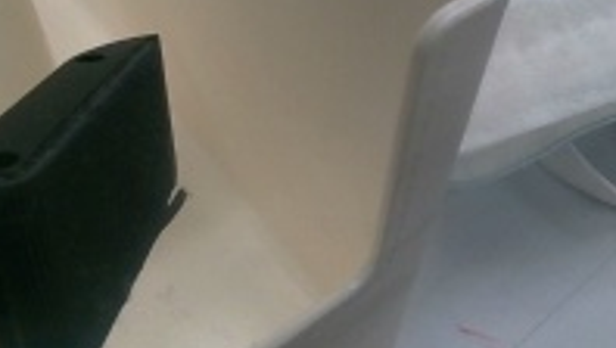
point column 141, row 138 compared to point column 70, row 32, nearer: Point column 141, row 138
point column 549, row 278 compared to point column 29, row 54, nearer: Point column 29, row 54
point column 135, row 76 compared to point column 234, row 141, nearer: Point column 135, row 76
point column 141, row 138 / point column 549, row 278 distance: 16.0 cm
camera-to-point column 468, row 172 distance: 18.4 cm
